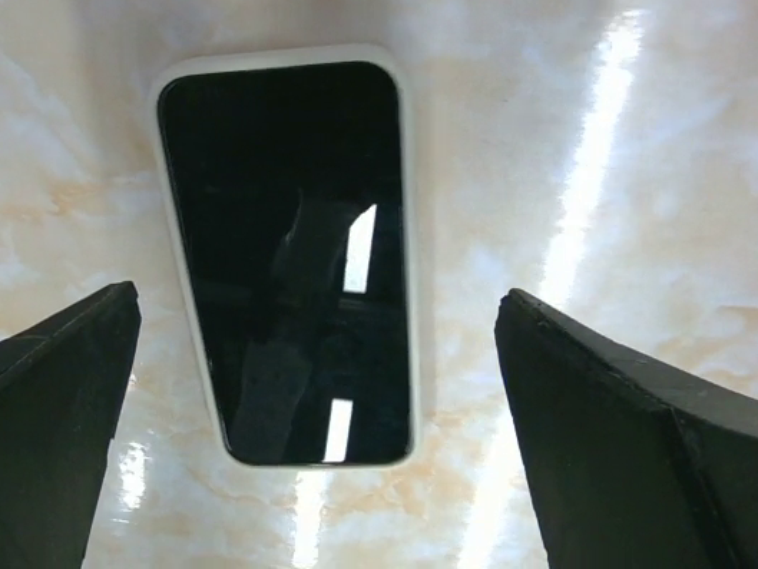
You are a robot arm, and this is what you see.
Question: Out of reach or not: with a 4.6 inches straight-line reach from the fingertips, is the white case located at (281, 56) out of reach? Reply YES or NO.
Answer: NO

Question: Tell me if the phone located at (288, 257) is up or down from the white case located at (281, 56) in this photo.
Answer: Down

